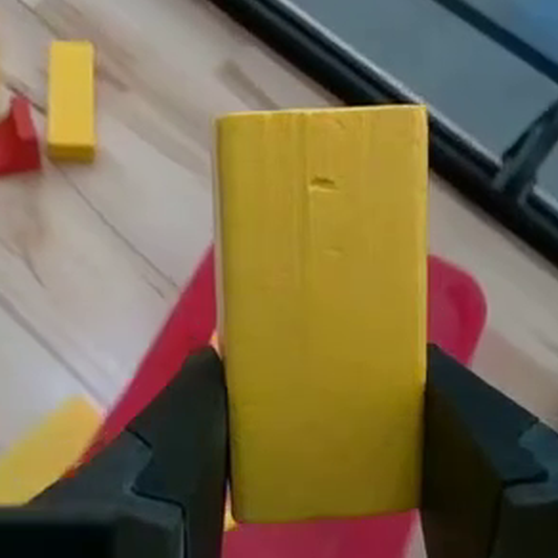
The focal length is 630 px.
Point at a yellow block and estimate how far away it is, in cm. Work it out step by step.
Location: (320, 308)
Edge pixels: (321, 109), (321, 518)
Apparent span = 518 - 109 = 409 px
Actual span ≈ 5.9 cm
Distance from the camera = focal length × actual span / apparent span = 630 × 5.9 / 409 = 9.1 cm
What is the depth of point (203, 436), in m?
0.08
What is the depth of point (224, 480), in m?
0.09
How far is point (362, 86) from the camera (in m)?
0.40
